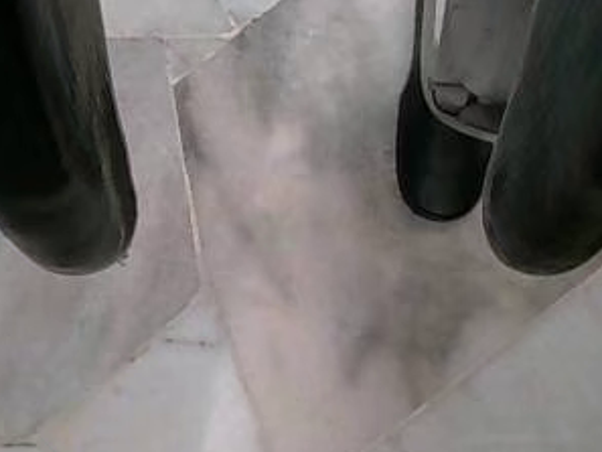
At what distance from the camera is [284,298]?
0.61 m

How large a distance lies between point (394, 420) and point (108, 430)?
21.8 cm

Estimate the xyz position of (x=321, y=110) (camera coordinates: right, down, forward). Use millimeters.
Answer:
(15, -86, 623)

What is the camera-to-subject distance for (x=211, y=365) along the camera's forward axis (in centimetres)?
60.6

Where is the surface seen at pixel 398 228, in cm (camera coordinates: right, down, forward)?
(7.3, 0.2, 61.3)

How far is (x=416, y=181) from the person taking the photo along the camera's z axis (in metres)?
0.60

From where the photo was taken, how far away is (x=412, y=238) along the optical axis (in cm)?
61.2

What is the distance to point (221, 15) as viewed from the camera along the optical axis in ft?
2.07

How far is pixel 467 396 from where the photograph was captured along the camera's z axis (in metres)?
0.60

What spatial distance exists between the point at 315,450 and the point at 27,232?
0.54 metres

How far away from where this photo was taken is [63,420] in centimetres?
60.7

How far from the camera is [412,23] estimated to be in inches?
24.68

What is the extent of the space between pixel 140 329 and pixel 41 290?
8.3cm

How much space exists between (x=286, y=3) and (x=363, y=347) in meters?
0.27

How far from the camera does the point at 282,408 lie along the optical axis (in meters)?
0.60

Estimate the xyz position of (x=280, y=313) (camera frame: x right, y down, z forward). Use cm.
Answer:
(-1.6, 6.6, 60.9)

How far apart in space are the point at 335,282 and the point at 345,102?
136 millimetres

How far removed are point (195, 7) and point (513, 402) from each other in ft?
1.26
